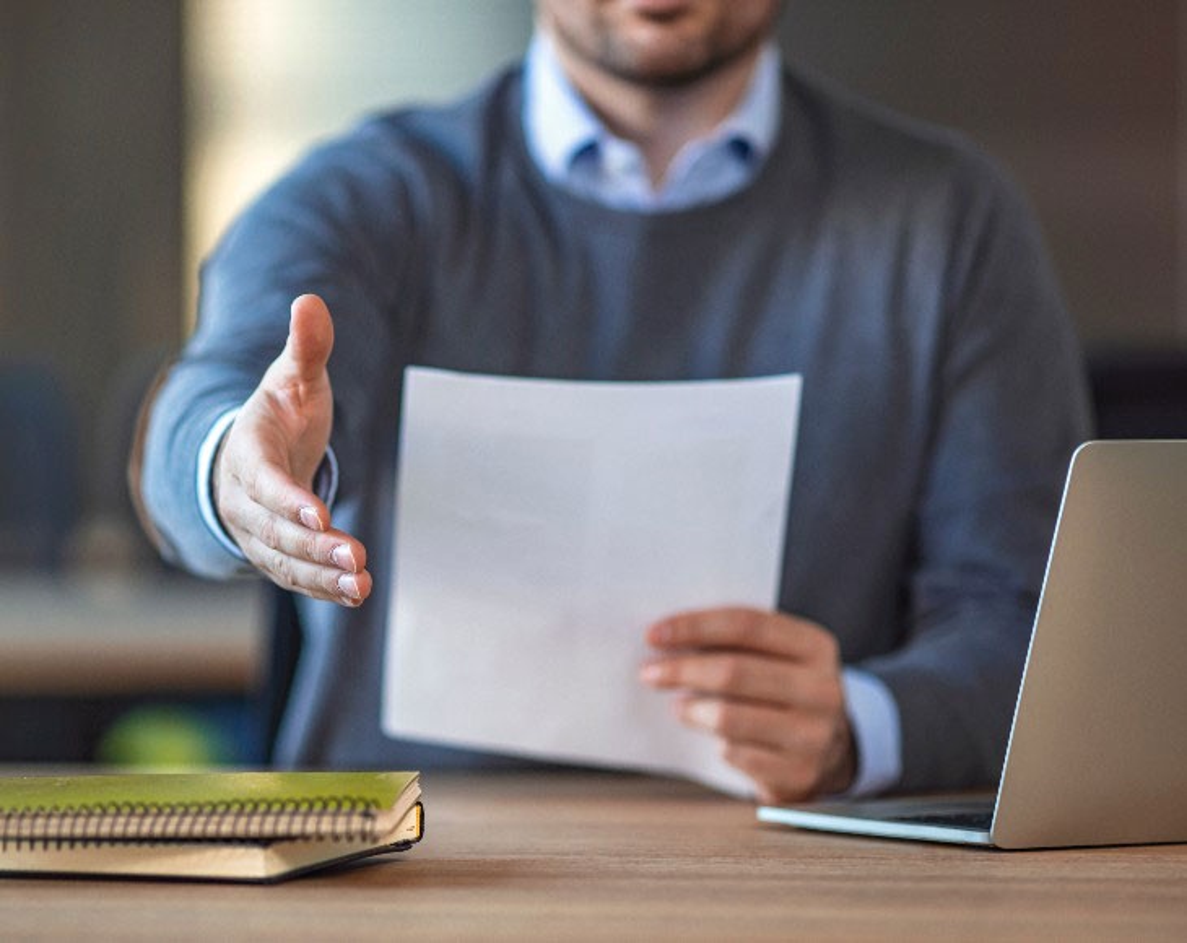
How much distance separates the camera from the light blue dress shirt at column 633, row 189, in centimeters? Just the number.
179.9

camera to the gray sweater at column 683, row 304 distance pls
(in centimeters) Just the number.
176.9

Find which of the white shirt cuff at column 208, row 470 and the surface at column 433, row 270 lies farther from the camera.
surface at column 433, row 270

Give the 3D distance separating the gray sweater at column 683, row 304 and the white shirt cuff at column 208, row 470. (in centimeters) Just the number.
45.5

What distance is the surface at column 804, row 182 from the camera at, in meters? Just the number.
1.819

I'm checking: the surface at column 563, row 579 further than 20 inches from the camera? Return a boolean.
true

